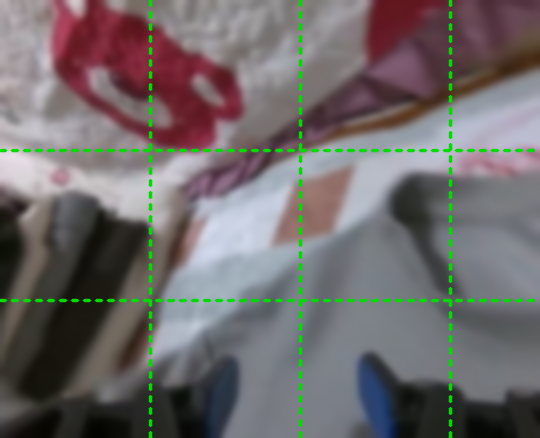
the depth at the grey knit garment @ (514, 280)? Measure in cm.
17.8 cm
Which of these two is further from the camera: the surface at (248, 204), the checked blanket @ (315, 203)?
The surface at (248, 204)
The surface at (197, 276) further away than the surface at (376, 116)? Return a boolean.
True
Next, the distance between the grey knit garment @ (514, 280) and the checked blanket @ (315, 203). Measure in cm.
18.7 cm
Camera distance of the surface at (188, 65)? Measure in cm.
38.5 cm
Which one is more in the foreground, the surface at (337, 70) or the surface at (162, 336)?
The surface at (337, 70)
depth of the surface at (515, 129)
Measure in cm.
23.1 cm
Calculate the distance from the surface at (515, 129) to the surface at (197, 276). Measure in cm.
30.3 cm
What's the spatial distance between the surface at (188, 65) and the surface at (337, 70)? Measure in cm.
13.9 cm
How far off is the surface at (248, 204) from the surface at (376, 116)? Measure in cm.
14.9 cm
